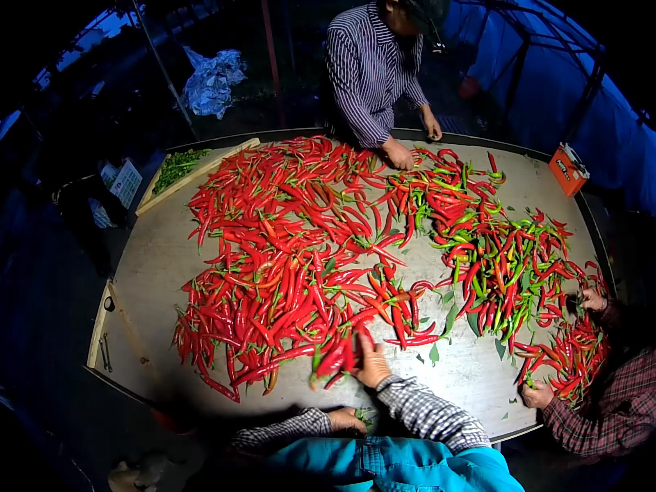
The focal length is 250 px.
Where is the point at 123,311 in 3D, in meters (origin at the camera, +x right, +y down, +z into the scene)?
(-0.751, 0.243, 0.683)

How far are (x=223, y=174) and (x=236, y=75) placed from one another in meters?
3.511

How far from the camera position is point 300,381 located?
1.929 feet

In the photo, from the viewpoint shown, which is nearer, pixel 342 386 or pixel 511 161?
pixel 342 386

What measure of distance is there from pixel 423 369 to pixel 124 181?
8.461ft

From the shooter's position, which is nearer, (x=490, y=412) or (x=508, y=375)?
(x=490, y=412)

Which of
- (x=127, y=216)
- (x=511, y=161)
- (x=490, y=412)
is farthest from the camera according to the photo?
(x=127, y=216)

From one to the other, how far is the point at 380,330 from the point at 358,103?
2.282 feet

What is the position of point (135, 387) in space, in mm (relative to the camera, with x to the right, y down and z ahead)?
(-635, 476, 557)

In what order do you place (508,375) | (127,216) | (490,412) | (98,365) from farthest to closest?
(127,216) → (98,365) → (508,375) → (490,412)

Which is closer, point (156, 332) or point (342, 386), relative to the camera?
point (342, 386)

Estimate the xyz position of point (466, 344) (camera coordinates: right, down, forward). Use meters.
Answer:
(0.390, 0.270, 0.590)

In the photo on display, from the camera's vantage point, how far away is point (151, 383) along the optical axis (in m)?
0.564

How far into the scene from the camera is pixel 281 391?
1.873 feet

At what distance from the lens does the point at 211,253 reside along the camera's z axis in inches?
31.65

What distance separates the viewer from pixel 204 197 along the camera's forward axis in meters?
0.916

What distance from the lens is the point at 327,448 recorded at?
25.9 centimetres

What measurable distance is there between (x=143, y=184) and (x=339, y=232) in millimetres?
2206

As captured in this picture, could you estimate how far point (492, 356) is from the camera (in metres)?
0.557

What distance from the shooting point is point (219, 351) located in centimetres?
62.4

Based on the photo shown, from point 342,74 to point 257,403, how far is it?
96.8 centimetres

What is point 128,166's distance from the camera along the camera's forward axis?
5.632ft

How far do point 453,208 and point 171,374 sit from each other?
105.0cm
